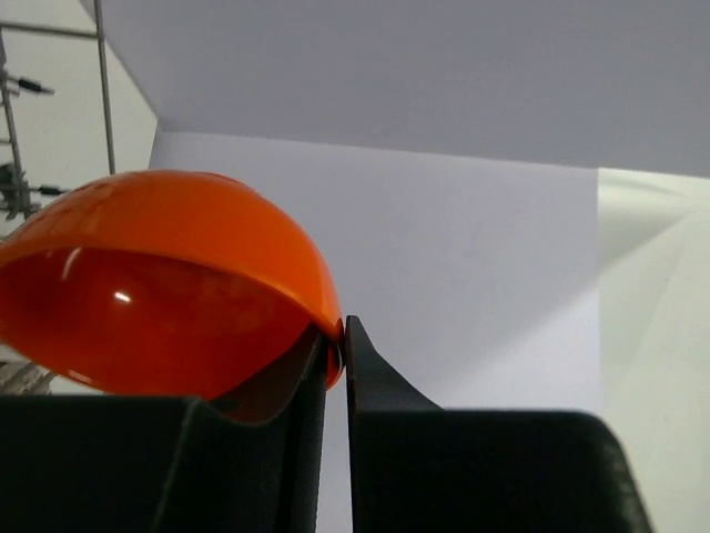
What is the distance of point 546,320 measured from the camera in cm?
81.8

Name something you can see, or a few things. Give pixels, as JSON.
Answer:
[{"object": "orange bowl", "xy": [166, 255]}]

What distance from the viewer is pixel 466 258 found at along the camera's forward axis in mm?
831

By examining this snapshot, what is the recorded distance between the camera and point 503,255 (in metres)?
0.838

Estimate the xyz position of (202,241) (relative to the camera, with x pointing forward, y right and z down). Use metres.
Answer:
(0.108, -0.038, -0.007)

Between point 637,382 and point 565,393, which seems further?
point 637,382

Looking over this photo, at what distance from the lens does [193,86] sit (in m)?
0.702

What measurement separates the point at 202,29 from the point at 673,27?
60.6 centimetres

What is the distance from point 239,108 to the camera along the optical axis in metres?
0.758

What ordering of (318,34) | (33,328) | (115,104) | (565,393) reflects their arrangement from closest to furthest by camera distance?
(33,328) < (318,34) < (115,104) < (565,393)

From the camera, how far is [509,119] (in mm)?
744

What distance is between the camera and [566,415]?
0.034 m

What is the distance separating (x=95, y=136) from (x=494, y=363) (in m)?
0.740

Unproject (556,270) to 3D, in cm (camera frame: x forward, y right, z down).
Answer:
(84.0, 39.5, 0.2)

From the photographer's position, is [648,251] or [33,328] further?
[648,251]

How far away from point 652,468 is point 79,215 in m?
1.047

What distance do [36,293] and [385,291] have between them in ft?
2.229

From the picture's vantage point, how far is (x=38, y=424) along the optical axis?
0.033 metres
